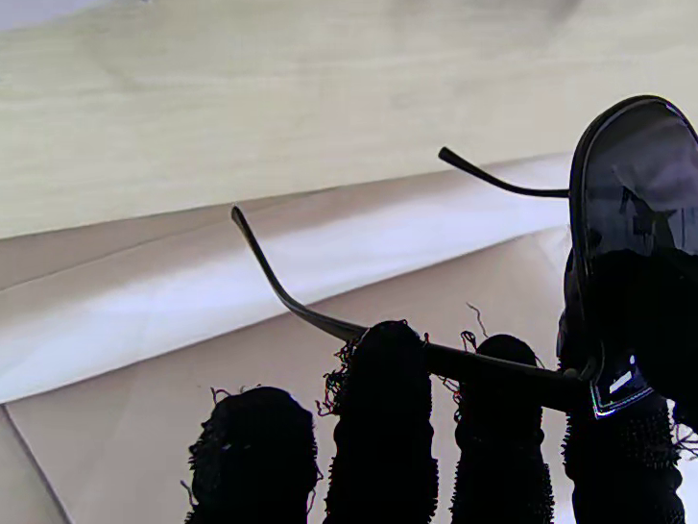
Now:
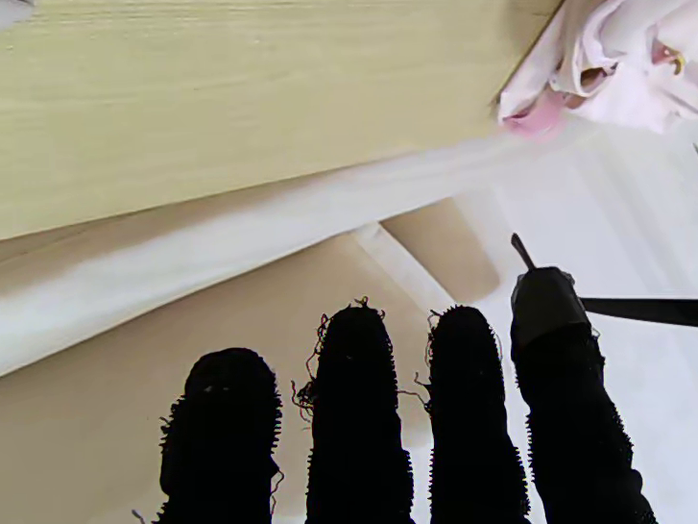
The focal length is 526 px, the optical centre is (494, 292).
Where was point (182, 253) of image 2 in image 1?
[358, 240]
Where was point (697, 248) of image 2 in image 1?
out of view
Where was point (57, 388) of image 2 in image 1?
[223, 368]
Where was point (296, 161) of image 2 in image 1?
[490, 149]
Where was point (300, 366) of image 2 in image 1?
hidden
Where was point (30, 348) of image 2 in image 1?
[205, 322]
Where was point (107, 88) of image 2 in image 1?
[295, 63]
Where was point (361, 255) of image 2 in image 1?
[543, 263]
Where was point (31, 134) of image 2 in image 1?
[214, 111]
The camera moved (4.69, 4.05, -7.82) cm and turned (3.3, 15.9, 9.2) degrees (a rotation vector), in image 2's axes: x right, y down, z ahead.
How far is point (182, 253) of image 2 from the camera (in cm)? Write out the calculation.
Match in image 1: (358, 240)
Lens distortion: small
Without the rotation = (358, 240) rotated by (-3.3, -15.9, -9.2) degrees = (182, 304)
Disparity in y = 304 - 253 = 51 px
Pixels from centre = 304 - 292 = 12 px
Depth = (focal length * move down - pixels from centre * move ahead) / disparity = (526 * 4.05 - 12 * (-7.82)) / 51 = (2130.3 - (-93.84)) / 51 = 2224.14 / 51 = 43.6 cm
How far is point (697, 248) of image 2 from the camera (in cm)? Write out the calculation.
Match in image 1: out of view, so can't triangulate
Depth by eye ~ 78.5 cm
